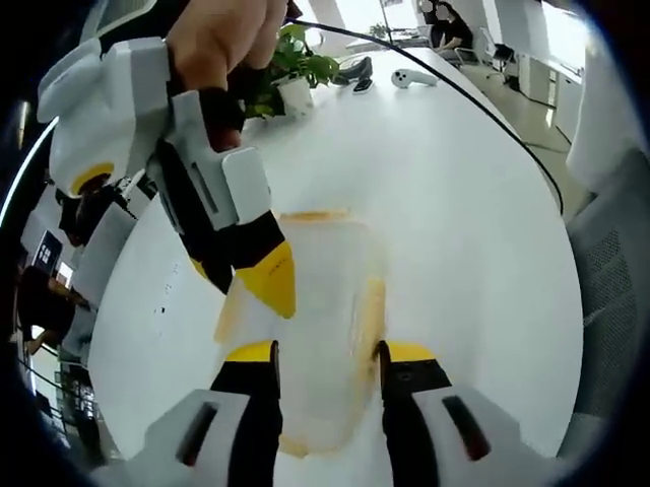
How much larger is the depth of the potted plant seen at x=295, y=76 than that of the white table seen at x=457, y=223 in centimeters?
20.5
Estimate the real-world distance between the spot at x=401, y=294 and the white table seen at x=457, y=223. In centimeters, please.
10.2
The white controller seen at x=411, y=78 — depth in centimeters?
42.8
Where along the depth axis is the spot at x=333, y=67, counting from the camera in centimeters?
44.1
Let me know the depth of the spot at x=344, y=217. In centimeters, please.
26.1
